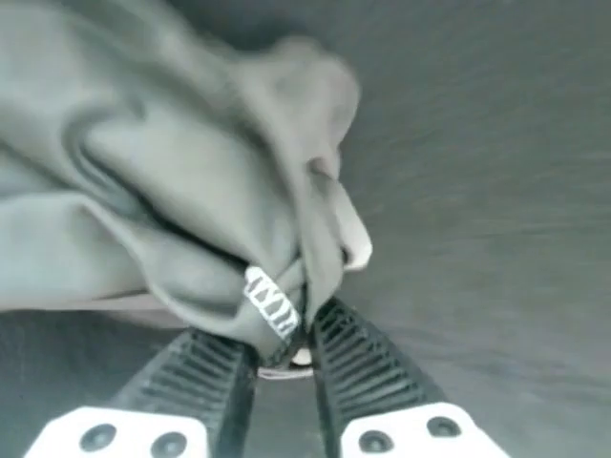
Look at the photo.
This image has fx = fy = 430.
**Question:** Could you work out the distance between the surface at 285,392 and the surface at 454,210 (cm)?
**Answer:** 11.7

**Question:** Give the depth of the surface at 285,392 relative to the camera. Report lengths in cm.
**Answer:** 20.9

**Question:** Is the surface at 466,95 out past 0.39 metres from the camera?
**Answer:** no

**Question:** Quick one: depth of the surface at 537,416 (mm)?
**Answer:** 206

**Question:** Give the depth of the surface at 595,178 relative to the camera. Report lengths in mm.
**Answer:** 186

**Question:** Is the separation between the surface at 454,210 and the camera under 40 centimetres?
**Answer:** yes

